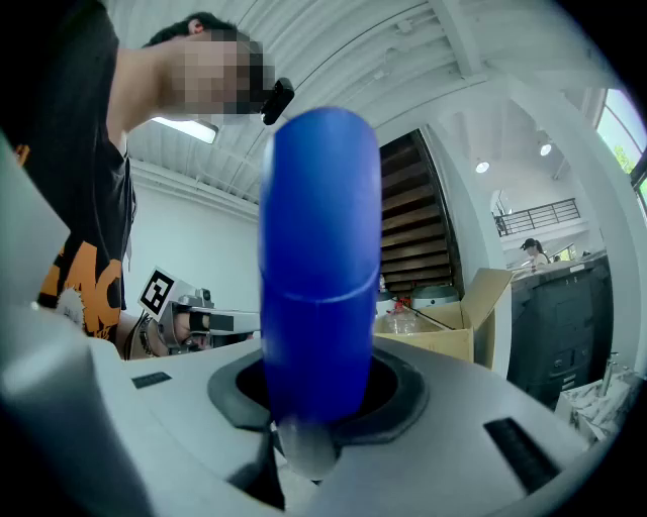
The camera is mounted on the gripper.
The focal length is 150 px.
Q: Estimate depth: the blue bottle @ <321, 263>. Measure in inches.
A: about 2.0 in
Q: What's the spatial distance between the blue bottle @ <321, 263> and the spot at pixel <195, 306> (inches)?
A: about 9.2 in
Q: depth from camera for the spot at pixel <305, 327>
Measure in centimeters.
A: about 5.0 cm
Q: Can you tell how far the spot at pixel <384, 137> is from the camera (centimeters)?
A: about 115.0 cm
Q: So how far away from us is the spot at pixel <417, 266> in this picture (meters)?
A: about 2.227 m
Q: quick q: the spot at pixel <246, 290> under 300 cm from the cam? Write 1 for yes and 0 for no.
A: 1
